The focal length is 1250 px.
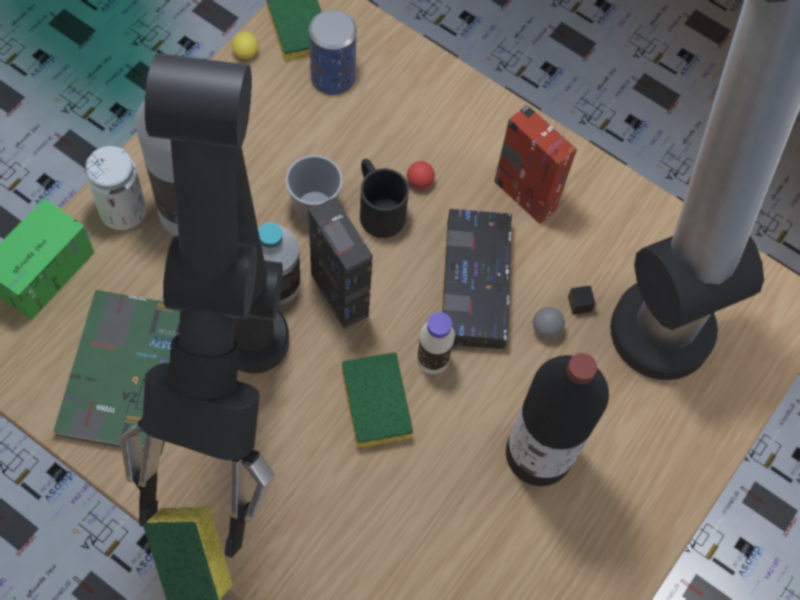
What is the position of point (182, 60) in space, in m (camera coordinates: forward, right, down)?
(1.017, -0.177, -0.195)

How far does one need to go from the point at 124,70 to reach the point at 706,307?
1.77 m

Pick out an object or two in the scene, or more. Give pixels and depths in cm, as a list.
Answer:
- ball [548, 322]: 164.8 cm

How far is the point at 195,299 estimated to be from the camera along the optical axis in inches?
45.34

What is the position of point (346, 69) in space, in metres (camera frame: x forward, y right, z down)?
(1.772, -0.076, -0.327)

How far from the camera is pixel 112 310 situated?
1650mm

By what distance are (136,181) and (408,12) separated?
1463 millimetres

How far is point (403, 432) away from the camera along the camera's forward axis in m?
1.59

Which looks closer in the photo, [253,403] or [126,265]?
[253,403]

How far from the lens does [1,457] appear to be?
2.46m

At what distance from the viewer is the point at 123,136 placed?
2.78 meters

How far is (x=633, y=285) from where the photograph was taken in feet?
5.53

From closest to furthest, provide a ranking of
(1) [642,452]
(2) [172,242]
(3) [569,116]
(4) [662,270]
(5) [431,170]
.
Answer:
(2) [172,242] < (4) [662,270] < (1) [642,452] < (5) [431,170] < (3) [569,116]

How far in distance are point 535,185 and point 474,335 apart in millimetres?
224

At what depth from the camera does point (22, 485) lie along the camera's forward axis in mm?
2444

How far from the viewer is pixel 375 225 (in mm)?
1703

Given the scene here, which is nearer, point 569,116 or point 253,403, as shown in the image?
point 253,403

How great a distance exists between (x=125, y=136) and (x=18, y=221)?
30.2cm
